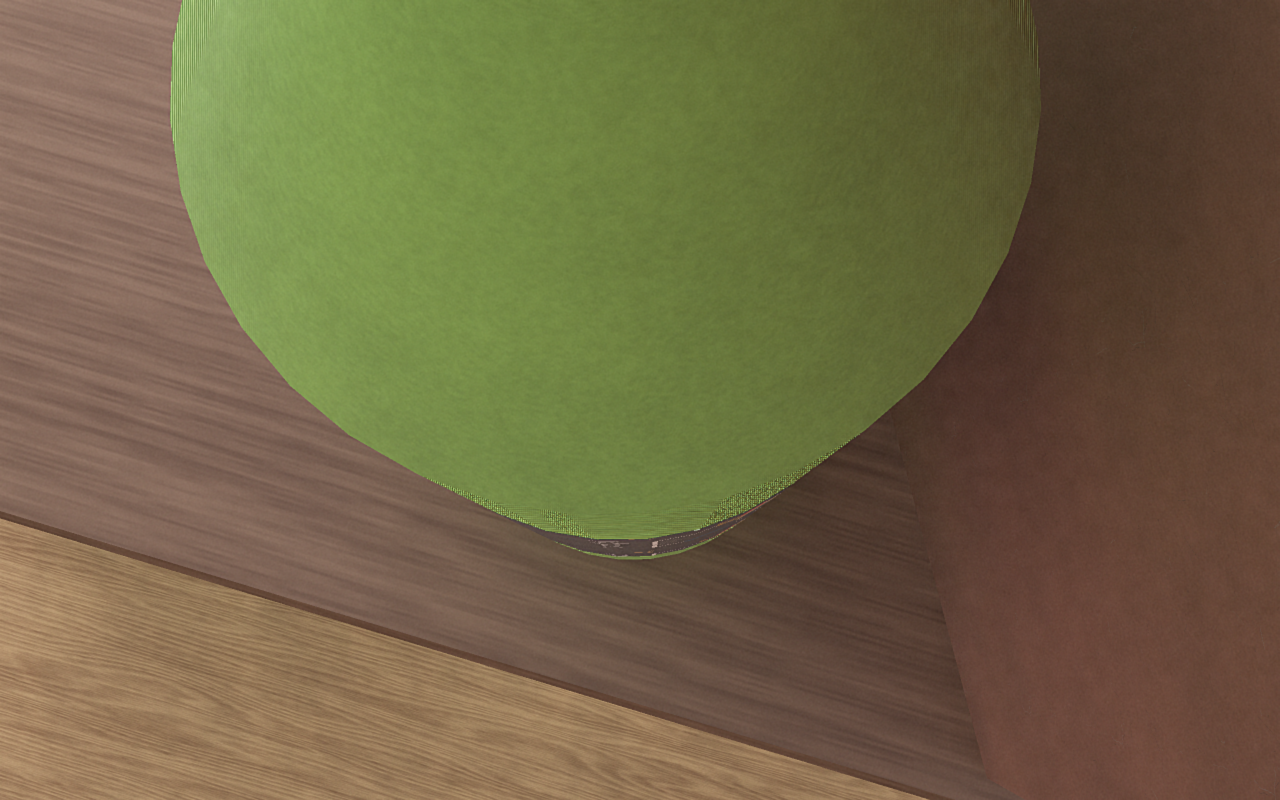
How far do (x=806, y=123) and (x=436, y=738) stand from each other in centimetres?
98.4

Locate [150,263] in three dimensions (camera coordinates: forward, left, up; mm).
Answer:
(383, 129, 36)

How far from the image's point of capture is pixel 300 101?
4.44 inches

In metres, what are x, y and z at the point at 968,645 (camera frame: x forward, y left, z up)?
(0.349, -0.079, -0.059)

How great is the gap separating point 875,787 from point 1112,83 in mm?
916

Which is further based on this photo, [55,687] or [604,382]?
[55,687]

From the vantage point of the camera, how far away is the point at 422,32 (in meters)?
0.097

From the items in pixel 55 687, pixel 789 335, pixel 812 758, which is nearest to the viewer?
pixel 789 335

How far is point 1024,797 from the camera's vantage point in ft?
1.075

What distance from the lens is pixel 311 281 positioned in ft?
0.419

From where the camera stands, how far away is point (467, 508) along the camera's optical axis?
37.4 centimetres

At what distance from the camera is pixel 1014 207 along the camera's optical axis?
143 millimetres

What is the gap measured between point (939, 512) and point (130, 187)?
22.5 cm

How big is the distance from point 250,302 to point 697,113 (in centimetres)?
5.8

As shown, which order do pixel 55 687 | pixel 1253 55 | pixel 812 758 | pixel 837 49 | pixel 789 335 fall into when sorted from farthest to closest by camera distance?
pixel 55 687, pixel 812 758, pixel 1253 55, pixel 789 335, pixel 837 49

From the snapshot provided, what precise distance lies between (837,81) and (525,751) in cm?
97.8

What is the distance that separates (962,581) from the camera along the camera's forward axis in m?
0.339

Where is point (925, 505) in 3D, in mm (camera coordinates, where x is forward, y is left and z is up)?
(360, -71, -26)

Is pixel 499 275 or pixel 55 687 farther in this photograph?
pixel 55 687

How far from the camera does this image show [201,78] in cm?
13.4

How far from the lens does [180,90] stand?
0.467 feet

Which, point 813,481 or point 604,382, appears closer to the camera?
point 604,382
